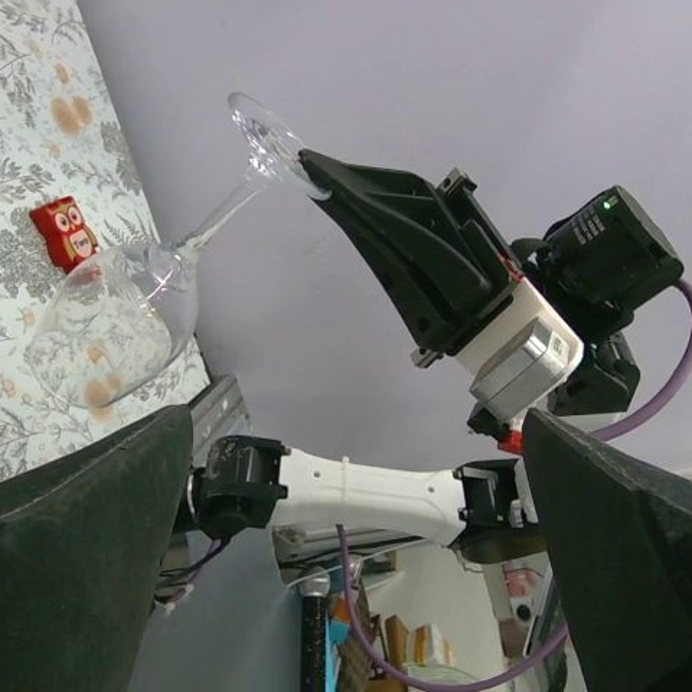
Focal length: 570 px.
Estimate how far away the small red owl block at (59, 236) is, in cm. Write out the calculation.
True size: about 4.1 cm
Opposite edges: (46, 243), (84, 225)
Size in pixels = sqrt((84 - 46)^2 + (243 - 225)^2) = 42 px
Distance = focal length * true size / size in pixels = 570 * 4.1 / 42 = 55.6 cm
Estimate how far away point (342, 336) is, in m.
0.80
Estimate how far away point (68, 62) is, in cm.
61.9
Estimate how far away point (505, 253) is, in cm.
30.3
